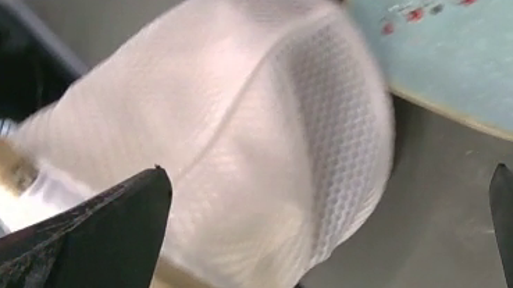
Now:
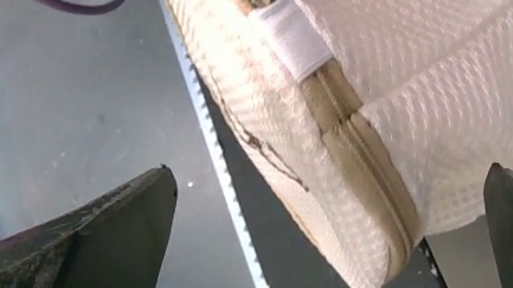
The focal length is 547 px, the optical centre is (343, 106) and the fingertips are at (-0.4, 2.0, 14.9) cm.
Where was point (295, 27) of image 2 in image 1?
[57, 191]
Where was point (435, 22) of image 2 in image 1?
[182, 139]
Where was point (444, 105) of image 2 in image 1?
[203, 198]
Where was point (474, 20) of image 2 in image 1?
[212, 124]
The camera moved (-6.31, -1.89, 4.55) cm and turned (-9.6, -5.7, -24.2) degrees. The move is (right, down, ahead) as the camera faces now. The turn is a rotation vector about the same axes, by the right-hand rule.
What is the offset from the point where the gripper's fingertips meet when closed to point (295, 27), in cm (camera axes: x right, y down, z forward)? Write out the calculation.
In image 1: (57, 191)
Lens distortion: small
Corrected for the turn = (57, 191) rotated by (9.6, 5.7, 24.2) degrees = (130, -9)
Shift in x = 130 − 295 = -165 px
Pixels from centre = 130 − 343 = -213 px
Depth = (focal length × move right − pixels from centre × move ahead) / shift = (547 × (-6.31) − (-213) × 4.55) / (-165) = (-3451.57 − (-969.15)) / (-165) = -2482.42 / (-165) = 15.0 cm
Right of the camera = (x − centre x) × depth / focal length = (295 − 343) × 15.0 / 547 = -1.3 cm
Down from the camera = (y − centre y) × depth / focal length = (27 − 106) × 15.0 / 547 = -2.2 cm
From the fingertips = (right, down, depth) − fingertips = (-1.3, -2.2, 15.0) − (-0.4, 2.0, 14.9) = (-0.9, -4.2, 0.1) cm
Between the fingers? no
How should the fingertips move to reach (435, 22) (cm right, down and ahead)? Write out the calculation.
In image 1: (182, 139)
Lens distortion: small
Corrected for the turn = (182, 139) rotated by (9.6, 5.7, 24.2) degrees = (256, -7)
Shift in x = 256 − 435 = -179 px
Pixels from centre = 256 − 343 = -87 px
Depth = (focal length × move right − pixels from centre × move ahead) / shift = (547 × (-6.31) − (-87) × 4.55) / (-179) = (-3451.57 − (-395.85)) / (-179) = -3055.72 / (-179) = 17.1 cm
Right of the camera = (x − centre x) × depth / focal length = (435 − 343) × 17.1 / 547 = 2.9 cm
Down from the camera = (y − centre y) × depth / focal length = (22 − 106) × 17.1 / 547 = -2.6 cm
From the fingertips = (right, down, depth) − fingertips = (2.9, -2.6, 17.1) − (-0.4, 2.0, 14.9) = (3.3, -4.6, 2.2) cm
Between the fingers? no
